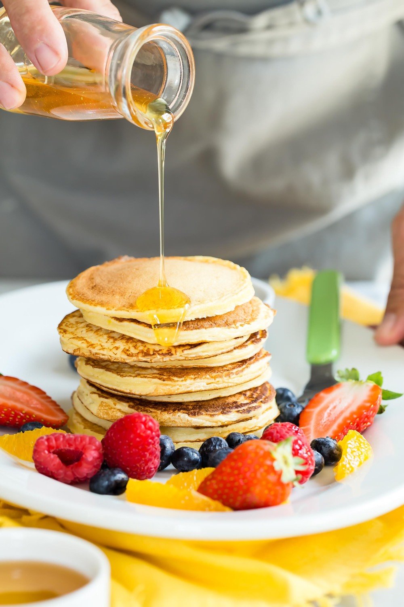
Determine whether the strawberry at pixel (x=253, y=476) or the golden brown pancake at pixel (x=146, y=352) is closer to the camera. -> the strawberry
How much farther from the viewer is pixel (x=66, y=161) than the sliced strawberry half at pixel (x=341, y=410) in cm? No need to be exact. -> about 24 cm
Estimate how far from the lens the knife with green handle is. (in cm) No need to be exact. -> about 58 cm
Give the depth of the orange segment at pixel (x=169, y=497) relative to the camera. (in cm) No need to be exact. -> about 40 cm
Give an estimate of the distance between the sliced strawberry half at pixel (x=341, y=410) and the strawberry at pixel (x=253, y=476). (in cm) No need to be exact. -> about 9 cm
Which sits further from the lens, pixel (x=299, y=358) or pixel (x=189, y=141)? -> pixel (x=189, y=141)
